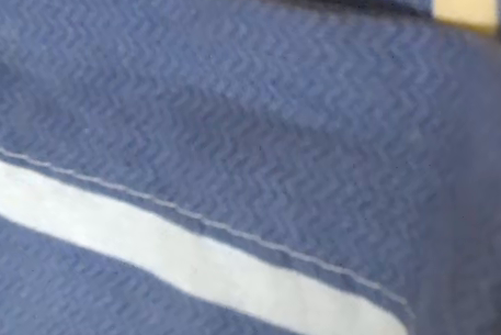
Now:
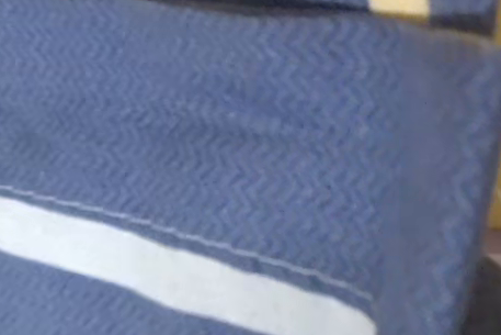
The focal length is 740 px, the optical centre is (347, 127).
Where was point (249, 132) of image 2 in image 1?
moved
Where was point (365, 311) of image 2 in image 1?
moved
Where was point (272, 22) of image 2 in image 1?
moved
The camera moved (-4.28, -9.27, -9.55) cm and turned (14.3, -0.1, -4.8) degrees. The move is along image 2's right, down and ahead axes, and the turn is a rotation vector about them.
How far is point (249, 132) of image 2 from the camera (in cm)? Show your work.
Match in image 1: it moved, so can't triangulate
Estimated depth ≈ 9.6 cm
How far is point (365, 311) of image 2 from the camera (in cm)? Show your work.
Match in image 1: it moved, so can't triangulate
Estimated depth ≈ 9.2 cm
